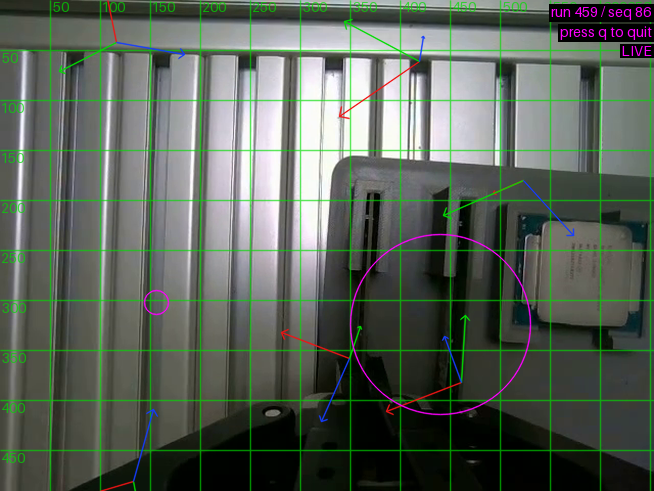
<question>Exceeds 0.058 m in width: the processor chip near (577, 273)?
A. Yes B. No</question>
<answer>B</answer>
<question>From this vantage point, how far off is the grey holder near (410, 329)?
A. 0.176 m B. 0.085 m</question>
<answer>A</answer>
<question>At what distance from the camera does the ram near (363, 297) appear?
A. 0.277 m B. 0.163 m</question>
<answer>B</answer>
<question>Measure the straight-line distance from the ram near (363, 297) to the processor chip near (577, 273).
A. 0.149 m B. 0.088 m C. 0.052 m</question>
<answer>B</answer>
